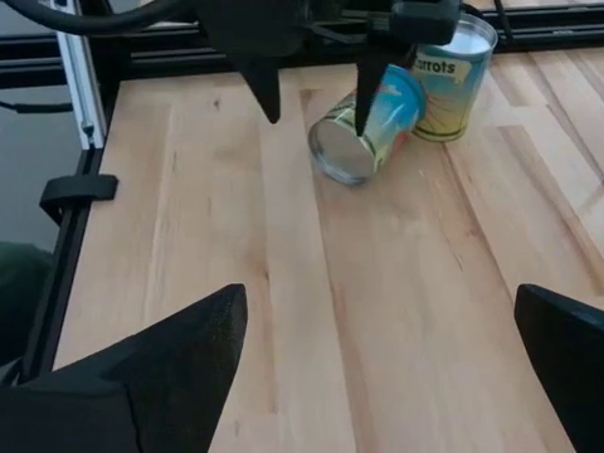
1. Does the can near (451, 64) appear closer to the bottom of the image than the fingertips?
no
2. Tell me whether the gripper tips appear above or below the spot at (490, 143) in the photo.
below
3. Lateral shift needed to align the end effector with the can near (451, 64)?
7.4 cm to the right
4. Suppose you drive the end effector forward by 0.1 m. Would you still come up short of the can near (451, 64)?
yes
